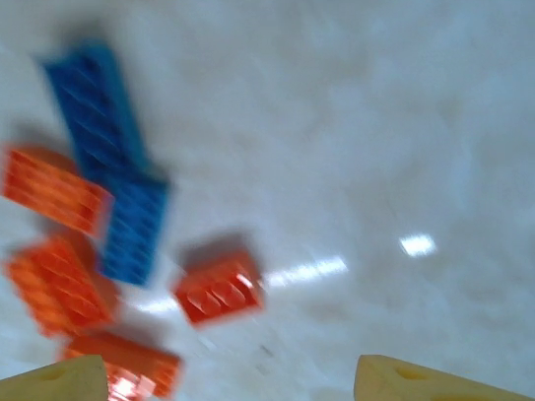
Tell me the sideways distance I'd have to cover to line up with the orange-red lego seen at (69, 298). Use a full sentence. To be in line with the orange-red lego seen at (69, 298), the fingertips should slide 4.0 inches left.
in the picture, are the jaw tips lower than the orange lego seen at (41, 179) Yes.
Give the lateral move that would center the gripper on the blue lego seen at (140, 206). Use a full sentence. Centering the tool tip on the blue lego seen at (140, 206) calls for a sideways translation of 1.9 inches left.
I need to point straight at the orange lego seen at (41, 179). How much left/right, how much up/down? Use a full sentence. The alignment correction needed for the orange lego seen at (41, 179) in the gripper's own frame is 4.1 inches left and 0.1 inches up.
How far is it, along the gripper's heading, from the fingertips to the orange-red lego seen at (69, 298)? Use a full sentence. Along the gripper's pointing direction, the orange-red lego seen at (69, 298) lies ahead of the fingertips by 5.2 inches.
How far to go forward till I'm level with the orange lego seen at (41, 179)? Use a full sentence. The approach depth from the fingertips to the orange lego seen at (41, 179) is about 5.4 inches.
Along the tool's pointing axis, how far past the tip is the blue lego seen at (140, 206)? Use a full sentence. Counting only the direction the gripper points, the blue lego seen at (140, 206) is ahead of the jaw tips by 5.1 inches.
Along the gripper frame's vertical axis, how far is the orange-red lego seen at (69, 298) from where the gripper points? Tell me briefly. You'd move 2.9 inches down.
